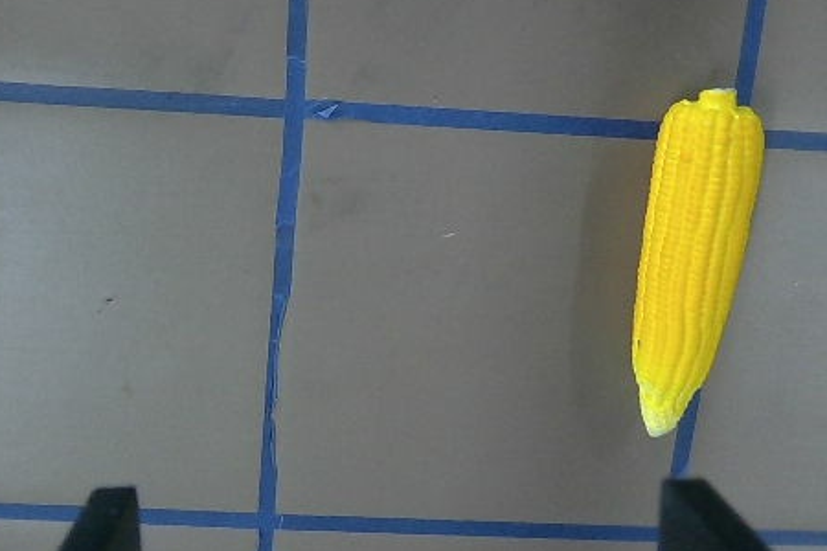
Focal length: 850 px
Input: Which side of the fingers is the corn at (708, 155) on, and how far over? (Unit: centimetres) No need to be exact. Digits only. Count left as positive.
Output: -17
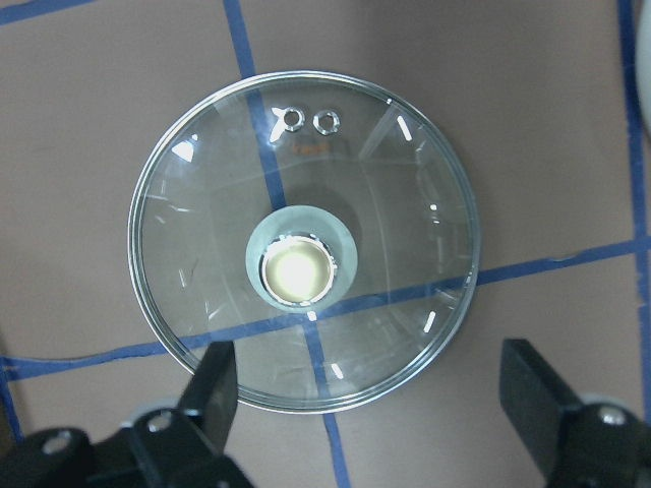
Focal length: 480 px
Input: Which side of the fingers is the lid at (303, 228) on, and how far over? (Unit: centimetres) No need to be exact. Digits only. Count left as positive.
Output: 3
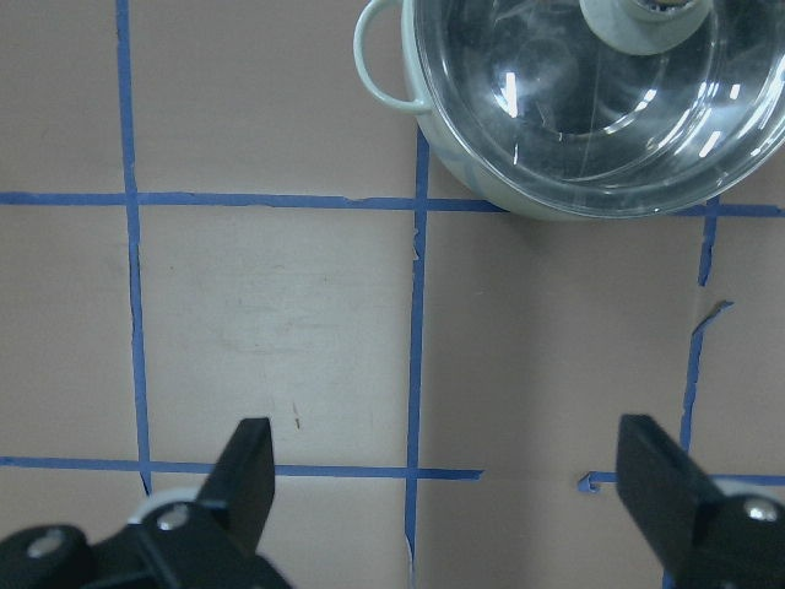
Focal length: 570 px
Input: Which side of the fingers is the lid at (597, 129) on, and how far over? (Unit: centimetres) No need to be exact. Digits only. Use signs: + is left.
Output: -12
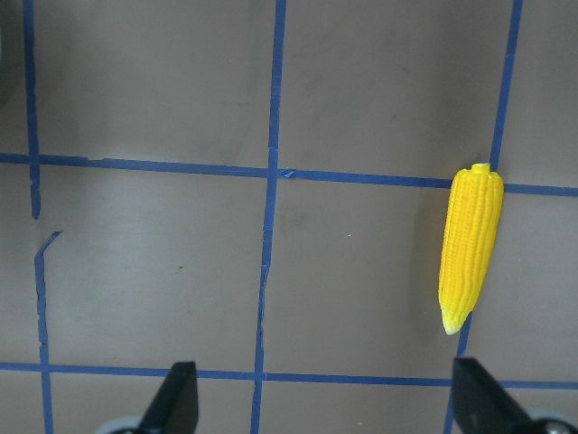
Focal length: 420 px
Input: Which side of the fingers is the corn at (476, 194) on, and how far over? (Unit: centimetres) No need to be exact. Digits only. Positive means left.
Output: -17
